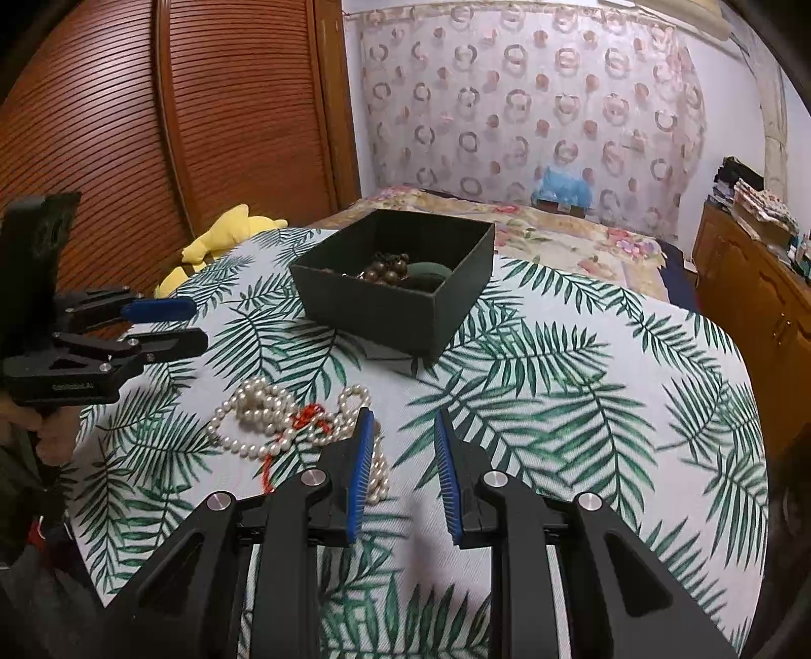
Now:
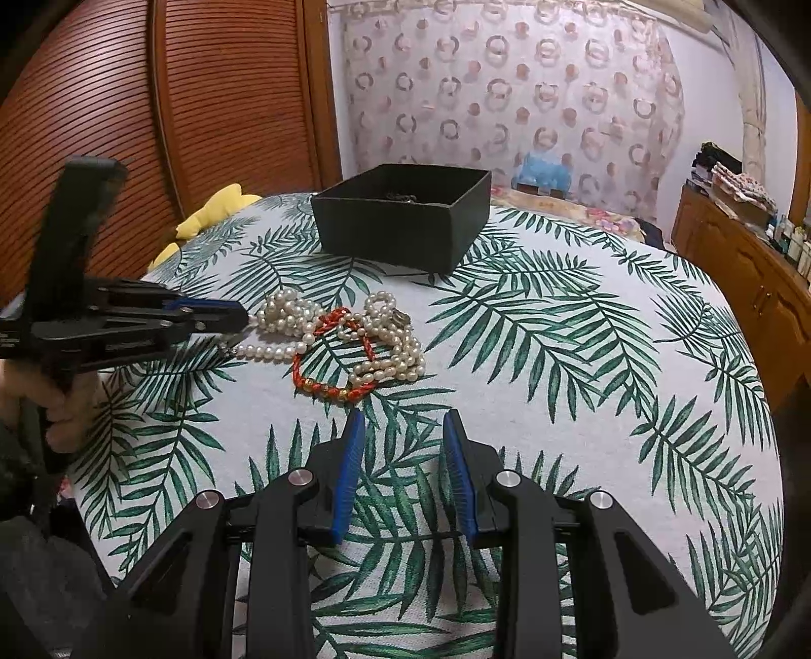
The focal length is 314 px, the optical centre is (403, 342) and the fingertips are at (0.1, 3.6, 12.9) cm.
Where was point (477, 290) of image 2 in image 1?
[462, 385]
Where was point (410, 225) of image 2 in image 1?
[391, 310]
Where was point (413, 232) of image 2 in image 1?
[394, 317]
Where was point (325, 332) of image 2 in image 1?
[296, 430]
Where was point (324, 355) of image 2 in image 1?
[292, 459]
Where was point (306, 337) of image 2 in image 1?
[278, 435]
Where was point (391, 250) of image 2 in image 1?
[373, 331]
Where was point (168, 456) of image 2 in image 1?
[156, 535]
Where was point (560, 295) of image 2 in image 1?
[557, 392]
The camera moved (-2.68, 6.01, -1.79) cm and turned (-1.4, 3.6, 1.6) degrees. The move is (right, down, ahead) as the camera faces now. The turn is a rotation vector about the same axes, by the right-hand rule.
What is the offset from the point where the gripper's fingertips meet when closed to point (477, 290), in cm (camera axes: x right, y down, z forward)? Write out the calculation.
In image 1: (462, 385)
Lens distortion: small
Without the rotation = (462, 385) rotated by (1.4, -3.6, -1.6) degrees = (443, 375)
Parallax in y = 375 − 290 = 85 px
Pixels from centre = 375 − 342 = 33 px
Depth = (focal length × move down − pixels from centre × move ahead) ÷ parallax = (314 × 6.01 − 33 × (-1.79)) ÷ 85 = (1887.14 − (-59.07)) ÷ 85 = 1946.21 ÷ 85 = 22.9 cm
Right of the camera = (x − centre x) × depth ÷ focal length = (477 − 403) × 22.9 ÷ 314 = 5.4 cm
Down from the camera = (y − centre y) × depth ÷ focal length = (290 − 342) × 22.9 ÷ 314 = -3.8 cm
Offset = (right, down, depth) − fingertips = (5.4, -3.8, 22.9) − (0.1, 3.6, 12.9) = (5.3, -7.4, 10.0) cm
Between the fingers? no
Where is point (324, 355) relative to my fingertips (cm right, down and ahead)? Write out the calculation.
In image 1: (292, 459)
Lens distortion: too large to triangulate
Estimated depth ≈ 18.4 cm
Right of the camera ≈ -4.8 cm
Down from the camera ≈ 0.8 cm
Offset = (right, down, depth) − fingertips = (-4.8, 0.8, 18.4) − (0.1, 3.6, 12.9) = (-4.9, -2.8, 5.5) cm
Between the fingers? no
